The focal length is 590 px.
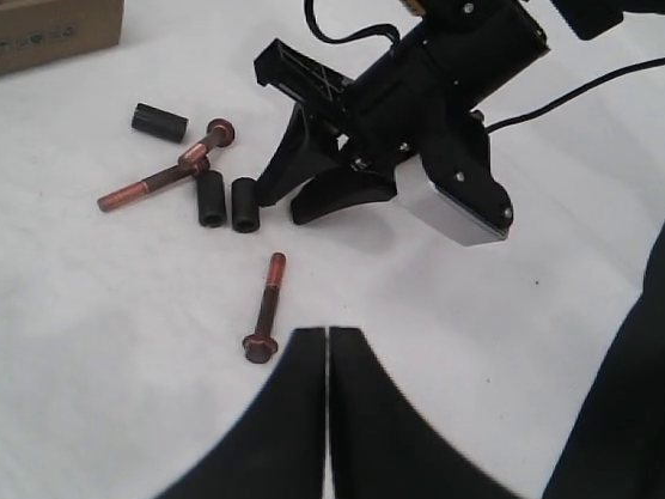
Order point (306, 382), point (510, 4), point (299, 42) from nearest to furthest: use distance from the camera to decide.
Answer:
point (306, 382)
point (510, 4)
point (299, 42)

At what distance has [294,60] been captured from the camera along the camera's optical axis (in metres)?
0.313

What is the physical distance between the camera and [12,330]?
0.315m

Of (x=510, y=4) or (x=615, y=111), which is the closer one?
(x=510, y=4)

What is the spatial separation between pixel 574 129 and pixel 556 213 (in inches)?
5.06

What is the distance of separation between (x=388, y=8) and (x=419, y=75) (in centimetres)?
33.0

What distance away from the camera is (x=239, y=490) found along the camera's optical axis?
0.067 metres

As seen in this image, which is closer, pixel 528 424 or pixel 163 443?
pixel 163 443

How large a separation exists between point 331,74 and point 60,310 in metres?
0.202

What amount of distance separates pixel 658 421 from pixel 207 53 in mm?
439

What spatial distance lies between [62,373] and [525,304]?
321 millimetres

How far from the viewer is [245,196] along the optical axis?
38.9 centimetres

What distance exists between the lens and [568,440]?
1.328 feet

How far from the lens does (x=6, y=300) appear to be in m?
0.321

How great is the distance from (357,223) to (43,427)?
0.782 feet

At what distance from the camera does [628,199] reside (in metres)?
0.570

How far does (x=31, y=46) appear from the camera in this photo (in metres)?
0.387

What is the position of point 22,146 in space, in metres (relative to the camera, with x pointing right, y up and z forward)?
(-0.197, 0.065, 0.371)

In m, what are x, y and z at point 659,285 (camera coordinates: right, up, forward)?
(0.278, -0.030, 0.517)

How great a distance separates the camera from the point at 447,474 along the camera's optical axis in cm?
7.0

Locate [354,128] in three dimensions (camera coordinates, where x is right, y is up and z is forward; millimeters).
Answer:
(12, 68, 328)

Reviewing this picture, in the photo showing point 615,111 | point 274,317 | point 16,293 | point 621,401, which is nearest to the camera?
point 16,293

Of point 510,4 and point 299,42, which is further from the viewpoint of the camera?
point 299,42
